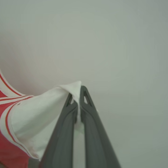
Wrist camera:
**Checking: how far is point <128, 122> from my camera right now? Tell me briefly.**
32.3 cm or so.

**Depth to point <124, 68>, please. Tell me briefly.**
Around 27.5 cm.

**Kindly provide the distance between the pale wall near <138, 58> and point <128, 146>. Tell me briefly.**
Estimated: 26.6 cm.

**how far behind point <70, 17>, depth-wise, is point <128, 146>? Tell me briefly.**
9.9 cm, approximately.

